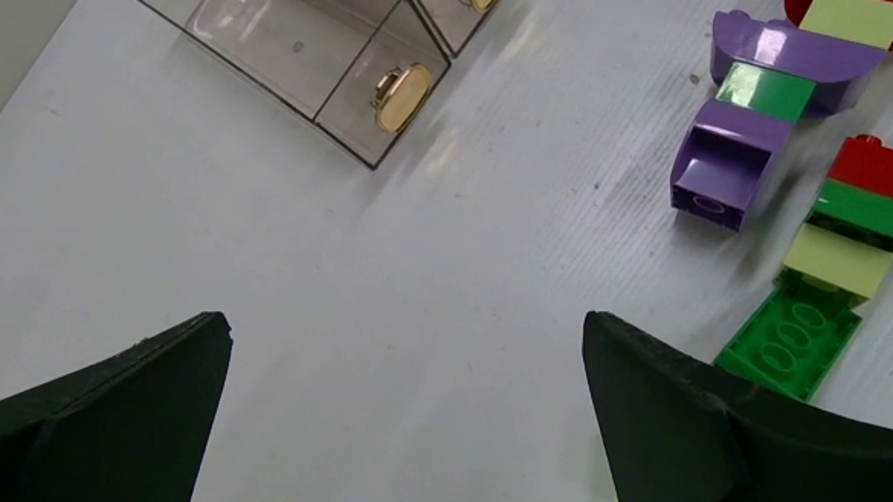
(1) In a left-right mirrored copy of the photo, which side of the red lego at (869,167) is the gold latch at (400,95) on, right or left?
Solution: Right.
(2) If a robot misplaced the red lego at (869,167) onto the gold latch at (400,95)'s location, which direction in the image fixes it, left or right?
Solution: Right.
